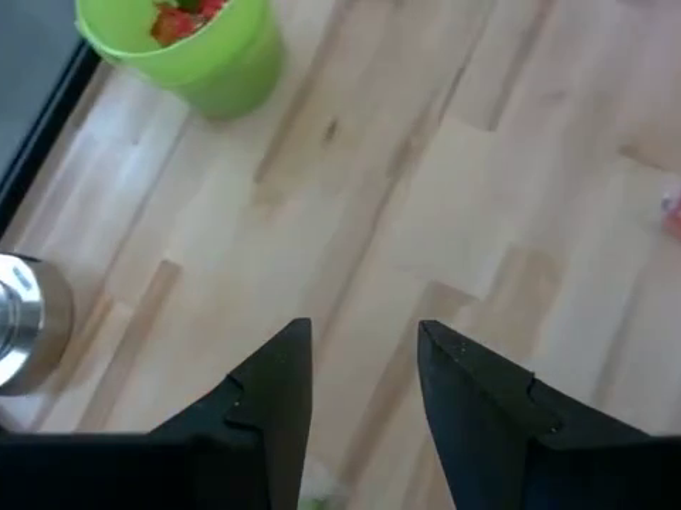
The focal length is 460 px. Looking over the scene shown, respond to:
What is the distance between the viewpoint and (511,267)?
0.342 m

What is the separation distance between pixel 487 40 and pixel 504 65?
0.028 m

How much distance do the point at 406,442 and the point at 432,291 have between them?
0.112 m

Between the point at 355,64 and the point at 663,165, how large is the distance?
254 mm

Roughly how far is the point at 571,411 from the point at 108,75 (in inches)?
21.00

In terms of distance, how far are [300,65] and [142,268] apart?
23.4cm

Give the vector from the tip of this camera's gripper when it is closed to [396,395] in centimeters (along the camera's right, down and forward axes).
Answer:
(3.5, 8.4, 22.8)

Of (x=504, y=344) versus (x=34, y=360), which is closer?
(x=504, y=344)

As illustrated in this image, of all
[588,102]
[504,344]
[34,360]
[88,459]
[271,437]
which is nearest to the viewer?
[88,459]

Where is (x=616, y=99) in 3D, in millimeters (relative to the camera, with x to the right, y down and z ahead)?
(209, -118, 354)

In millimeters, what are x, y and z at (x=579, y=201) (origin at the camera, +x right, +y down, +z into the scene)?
(175, -39, 343)

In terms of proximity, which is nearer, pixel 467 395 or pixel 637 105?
pixel 467 395

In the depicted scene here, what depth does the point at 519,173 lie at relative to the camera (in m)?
0.357

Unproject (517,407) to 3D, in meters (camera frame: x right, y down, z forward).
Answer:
(0.025, 0.022, 0.066)

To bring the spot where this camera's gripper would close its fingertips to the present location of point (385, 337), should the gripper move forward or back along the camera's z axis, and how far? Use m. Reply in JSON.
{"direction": "forward", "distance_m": 0.240}

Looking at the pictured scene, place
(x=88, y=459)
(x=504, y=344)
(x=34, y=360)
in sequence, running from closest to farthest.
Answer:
1. (x=88, y=459)
2. (x=504, y=344)
3. (x=34, y=360)

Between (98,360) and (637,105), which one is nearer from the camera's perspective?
(637,105)

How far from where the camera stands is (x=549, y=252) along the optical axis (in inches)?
13.33

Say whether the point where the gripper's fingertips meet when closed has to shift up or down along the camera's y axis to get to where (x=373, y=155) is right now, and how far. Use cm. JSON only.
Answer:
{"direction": "up", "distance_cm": 10.4}

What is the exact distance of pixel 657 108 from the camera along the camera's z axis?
1.135 feet

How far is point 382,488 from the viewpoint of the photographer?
326 millimetres

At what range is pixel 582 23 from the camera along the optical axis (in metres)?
0.374

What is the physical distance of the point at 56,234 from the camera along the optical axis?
1.440 feet

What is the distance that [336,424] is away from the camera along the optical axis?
1.123 feet

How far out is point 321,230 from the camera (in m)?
0.381

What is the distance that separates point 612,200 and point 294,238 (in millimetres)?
241

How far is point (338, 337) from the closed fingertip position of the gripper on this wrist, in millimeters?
251
